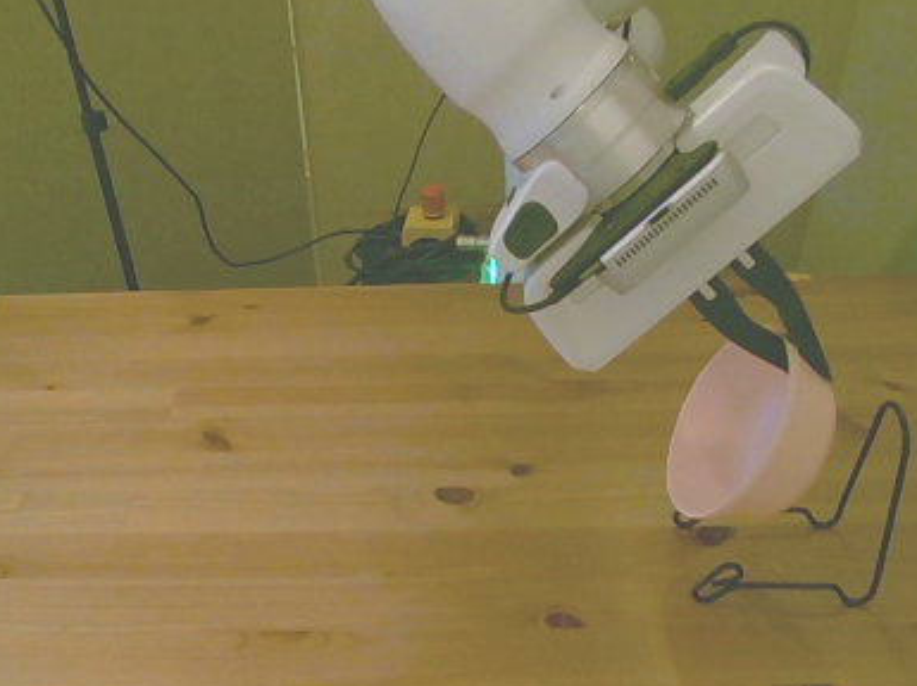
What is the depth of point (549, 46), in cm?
47.0
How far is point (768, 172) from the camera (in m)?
0.50
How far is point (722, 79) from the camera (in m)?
0.50
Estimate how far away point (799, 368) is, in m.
0.54
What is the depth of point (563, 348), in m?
0.55
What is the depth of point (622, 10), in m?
0.53
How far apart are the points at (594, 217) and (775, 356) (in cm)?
13.5
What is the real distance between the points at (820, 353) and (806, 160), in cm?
11.4
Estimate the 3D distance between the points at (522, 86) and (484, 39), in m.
0.03
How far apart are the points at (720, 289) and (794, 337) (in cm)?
5.1
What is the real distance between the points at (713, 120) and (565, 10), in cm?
9.6
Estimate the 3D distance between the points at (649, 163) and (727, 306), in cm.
10.0
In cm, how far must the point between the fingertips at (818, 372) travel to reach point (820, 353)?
2.0
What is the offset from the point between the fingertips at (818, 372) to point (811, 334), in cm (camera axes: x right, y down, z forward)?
-1.2, -2.2, -1.9
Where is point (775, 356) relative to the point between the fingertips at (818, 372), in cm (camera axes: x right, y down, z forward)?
-3.0, -1.0, -1.2
